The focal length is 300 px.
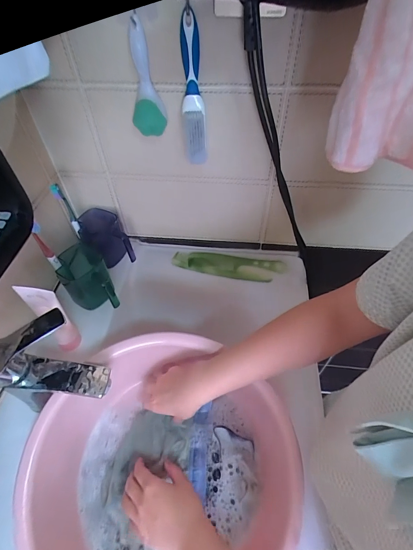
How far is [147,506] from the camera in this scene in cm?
36.5

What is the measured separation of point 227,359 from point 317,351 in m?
0.114

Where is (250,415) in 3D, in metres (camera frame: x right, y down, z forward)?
(0.072, 0.228, 0.489)

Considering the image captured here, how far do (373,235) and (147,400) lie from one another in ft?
1.736

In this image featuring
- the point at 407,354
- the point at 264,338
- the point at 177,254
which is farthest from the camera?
the point at 177,254

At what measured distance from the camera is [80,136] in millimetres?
510

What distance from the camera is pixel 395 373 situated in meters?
0.239

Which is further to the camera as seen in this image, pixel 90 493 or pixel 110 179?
pixel 110 179

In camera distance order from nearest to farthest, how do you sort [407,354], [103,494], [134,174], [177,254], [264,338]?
[407,354], [264,338], [103,494], [134,174], [177,254]

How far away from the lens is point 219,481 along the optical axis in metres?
0.453

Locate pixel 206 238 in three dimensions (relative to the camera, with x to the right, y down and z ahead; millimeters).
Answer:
(1, -81, 664)

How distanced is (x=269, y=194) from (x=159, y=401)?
0.399 metres

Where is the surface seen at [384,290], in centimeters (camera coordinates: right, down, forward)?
(16.4, 1.4, 27.8)

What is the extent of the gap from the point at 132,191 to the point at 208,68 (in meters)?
0.249

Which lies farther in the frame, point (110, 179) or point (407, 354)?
point (110, 179)

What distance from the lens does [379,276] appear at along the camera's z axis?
280 mm

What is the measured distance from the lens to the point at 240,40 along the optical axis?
0.383 metres

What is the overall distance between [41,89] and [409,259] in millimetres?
537

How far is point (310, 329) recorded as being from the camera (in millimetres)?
368

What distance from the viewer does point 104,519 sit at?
426mm

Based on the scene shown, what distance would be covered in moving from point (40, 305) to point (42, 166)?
26.3 cm

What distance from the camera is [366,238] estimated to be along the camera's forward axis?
614 mm
